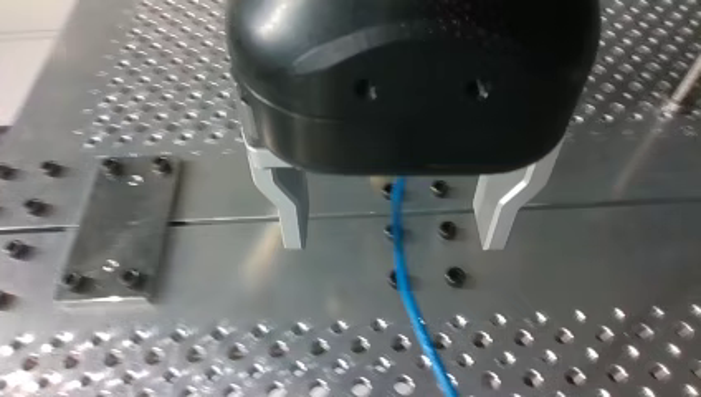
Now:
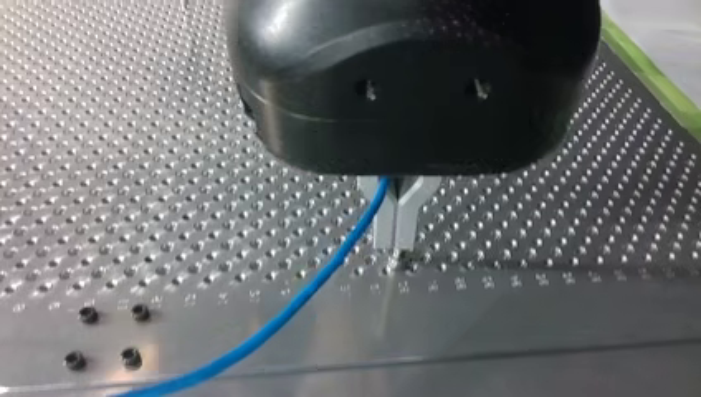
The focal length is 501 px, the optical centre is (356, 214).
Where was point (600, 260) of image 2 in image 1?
out of view
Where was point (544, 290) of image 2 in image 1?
out of view
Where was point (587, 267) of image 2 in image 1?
out of view
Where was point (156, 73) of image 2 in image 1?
out of view
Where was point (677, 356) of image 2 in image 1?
out of view
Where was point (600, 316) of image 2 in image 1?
out of view
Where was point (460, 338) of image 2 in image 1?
out of view
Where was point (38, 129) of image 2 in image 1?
out of view
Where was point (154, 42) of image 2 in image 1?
out of view
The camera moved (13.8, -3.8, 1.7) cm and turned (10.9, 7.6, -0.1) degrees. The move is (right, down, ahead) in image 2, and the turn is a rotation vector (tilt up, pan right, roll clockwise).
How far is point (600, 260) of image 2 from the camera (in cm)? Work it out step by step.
Same point in image 1: out of view, so can't triangulate
Depth ≈ 37.4 cm
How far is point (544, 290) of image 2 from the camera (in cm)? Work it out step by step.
Same point in image 1: out of view, so can't triangulate
Depth ≈ 34.9 cm
